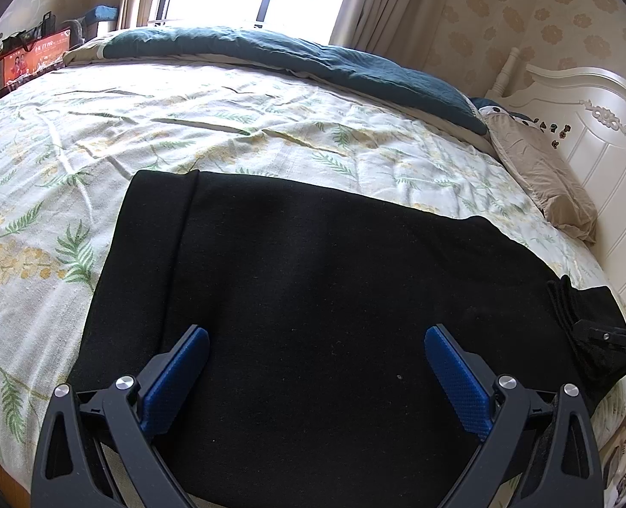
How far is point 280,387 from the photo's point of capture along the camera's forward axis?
96 millimetres

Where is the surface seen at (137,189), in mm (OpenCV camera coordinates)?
(-100, -37, 123)

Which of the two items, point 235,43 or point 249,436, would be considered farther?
point 235,43

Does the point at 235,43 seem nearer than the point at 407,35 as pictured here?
Yes

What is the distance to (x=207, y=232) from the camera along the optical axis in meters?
0.126

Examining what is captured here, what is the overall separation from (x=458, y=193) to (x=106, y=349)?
403 millimetres

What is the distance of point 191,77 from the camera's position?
402 millimetres

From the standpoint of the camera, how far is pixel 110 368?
0.251 feet

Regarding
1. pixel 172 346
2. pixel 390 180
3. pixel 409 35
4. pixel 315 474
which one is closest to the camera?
pixel 315 474

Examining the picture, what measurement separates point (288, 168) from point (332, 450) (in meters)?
0.218

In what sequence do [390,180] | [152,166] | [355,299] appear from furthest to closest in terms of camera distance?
1. [390,180]
2. [152,166]
3. [355,299]

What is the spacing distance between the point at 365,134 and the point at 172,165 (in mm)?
274

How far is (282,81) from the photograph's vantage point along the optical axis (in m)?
0.514

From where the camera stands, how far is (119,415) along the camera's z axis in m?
0.047

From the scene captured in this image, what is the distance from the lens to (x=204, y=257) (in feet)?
0.390

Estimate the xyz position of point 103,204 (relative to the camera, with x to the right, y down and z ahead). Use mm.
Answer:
(-148, -35, 140)

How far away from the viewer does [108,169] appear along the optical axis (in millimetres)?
158

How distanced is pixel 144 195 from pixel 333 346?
128 millimetres

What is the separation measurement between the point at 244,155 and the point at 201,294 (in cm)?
15.7

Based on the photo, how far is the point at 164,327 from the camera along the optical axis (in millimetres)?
98

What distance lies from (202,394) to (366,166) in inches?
10.96

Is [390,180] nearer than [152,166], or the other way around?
[152,166]

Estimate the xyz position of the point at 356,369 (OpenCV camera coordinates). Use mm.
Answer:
(19, 51, 107)
